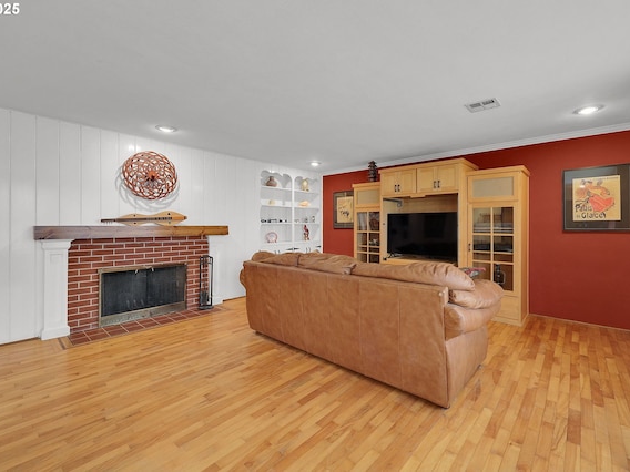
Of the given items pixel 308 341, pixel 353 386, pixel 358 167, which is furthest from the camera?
pixel 358 167

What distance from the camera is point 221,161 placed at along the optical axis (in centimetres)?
491

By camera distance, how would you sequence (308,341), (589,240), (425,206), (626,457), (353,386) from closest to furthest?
(626,457) < (353,386) < (308,341) < (589,240) < (425,206)

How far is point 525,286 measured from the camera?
3.90 meters

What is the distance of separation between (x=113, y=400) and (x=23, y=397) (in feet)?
2.16

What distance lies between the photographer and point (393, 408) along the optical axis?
2050mm

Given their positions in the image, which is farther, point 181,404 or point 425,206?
point 425,206

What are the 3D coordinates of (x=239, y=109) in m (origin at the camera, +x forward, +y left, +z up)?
(3.06, 0.73, 1.23)

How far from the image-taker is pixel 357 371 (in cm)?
246

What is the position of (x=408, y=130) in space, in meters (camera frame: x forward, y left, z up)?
(3.67, -1.11, 1.25)

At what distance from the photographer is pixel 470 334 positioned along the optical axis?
2.26 metres

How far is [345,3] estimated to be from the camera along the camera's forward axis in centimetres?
160

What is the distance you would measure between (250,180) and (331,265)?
10.4 feet

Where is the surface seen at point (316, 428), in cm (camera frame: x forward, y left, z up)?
(186, -1, -115)

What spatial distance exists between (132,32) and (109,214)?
261 cm

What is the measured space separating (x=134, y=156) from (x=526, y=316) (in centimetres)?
536

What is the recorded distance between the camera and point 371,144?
4327 mm

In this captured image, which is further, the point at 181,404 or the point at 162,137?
the point at 162,137

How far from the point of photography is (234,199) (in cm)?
510

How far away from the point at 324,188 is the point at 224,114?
11.7 ft

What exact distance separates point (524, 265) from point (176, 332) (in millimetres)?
4240

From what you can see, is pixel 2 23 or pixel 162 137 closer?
pixel 2 23

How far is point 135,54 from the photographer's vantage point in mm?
2104
